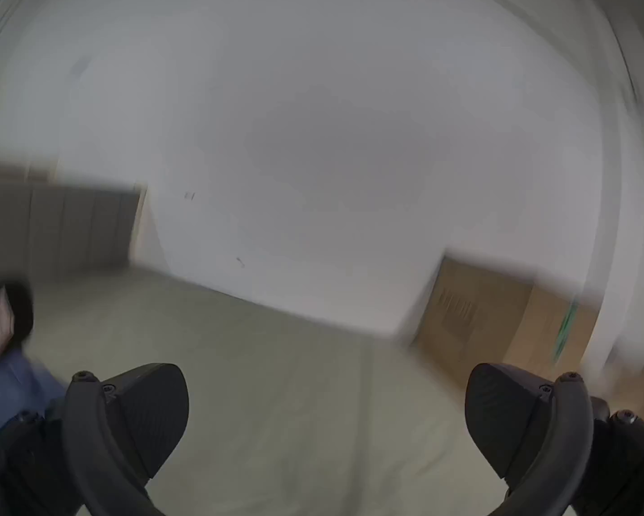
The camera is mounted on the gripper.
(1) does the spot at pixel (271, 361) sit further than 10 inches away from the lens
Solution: Yes.
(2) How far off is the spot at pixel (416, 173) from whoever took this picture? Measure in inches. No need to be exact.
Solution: The camera is 44 inches from the spot at pixel (416, 173).
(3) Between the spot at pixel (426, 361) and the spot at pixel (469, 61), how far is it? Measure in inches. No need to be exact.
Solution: About 64 inches, straight-line.
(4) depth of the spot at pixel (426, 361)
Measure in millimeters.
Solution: The spot at pixel (426, 361) sits about 936 millimeters away.
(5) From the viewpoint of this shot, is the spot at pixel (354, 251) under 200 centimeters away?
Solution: Yes.
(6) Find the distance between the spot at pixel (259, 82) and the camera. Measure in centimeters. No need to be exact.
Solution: 100 centimeters.
